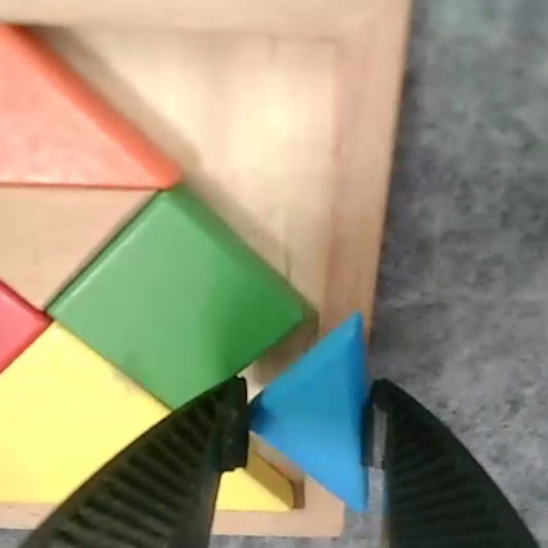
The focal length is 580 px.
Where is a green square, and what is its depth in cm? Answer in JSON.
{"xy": [178, 301], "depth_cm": 11.1}
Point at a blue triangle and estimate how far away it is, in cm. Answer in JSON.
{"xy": [319, 386], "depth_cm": 11.1}
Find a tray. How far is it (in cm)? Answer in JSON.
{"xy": [370, 167], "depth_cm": 10.1}
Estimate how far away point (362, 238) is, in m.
0.107
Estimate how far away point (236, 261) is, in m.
0.107
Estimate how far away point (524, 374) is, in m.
0.130
